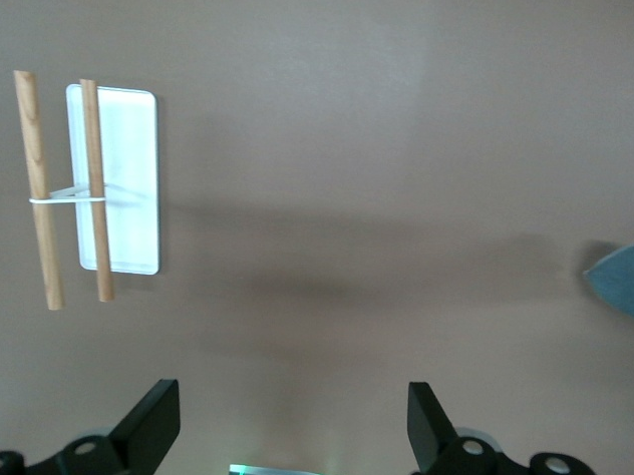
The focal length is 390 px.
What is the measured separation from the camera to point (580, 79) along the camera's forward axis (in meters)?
0.467

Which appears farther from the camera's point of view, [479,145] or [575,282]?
[575,282]

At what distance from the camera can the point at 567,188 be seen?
0.504m

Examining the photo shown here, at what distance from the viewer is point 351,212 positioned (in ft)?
1.691

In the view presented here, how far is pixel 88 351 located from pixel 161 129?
0.350 m

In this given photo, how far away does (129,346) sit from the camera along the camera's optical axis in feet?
1.882

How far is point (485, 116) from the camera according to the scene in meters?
0.480

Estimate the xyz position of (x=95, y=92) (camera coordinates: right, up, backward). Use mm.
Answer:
(-218, 143, -384)

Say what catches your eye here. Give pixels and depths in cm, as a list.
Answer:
- rack (131,183): 50.1 cm

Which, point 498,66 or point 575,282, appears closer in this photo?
point 498,66

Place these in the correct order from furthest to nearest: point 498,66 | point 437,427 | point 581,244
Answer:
point 581,244 > point 498,66 > point 437,427

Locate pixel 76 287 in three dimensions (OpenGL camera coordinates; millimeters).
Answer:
(-340, -70, -548)

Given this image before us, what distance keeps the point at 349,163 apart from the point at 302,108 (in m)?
0.089

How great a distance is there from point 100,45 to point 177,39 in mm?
91

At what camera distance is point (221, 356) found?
22.72 inches

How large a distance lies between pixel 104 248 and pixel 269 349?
26.7 centimetres

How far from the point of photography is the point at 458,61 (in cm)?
46.3

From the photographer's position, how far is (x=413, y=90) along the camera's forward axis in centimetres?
47.2
